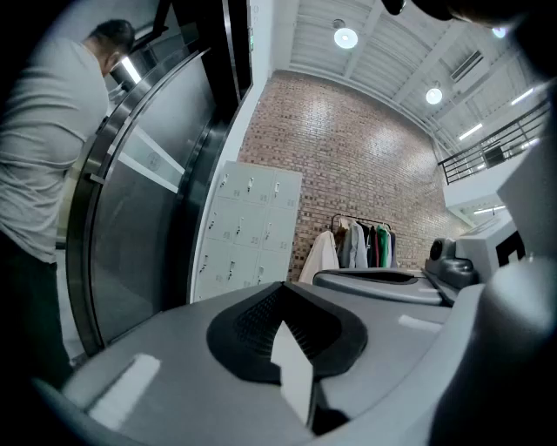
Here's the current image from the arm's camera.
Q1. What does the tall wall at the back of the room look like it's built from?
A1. Brick

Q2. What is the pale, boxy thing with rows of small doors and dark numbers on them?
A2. It is a bank of lockers.

Q3. Is the lockers near [247, 231] more than 6.3 feet from where the picture was taken? (Y/N)
A3. N

Q4. Find the depth of point [252, 189]. [feet] Round it. Just the number.
A4. 4

Q5. what's the real distance point [252, 189] to point [209, 113]
[feet] Round it. Just the number.
A5. 3

Q6. Give the depth of point [212, 146] relative to the camera. [feet] Round it. Just the number.
A6. 4

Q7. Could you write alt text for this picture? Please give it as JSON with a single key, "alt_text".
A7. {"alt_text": "Wide-angle view of a high-ceilinged room with a brick wall, pale lockers, a rack of clothes and a person in a light top at the left."}

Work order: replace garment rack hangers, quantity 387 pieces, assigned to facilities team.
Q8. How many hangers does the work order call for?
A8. 387 pieces

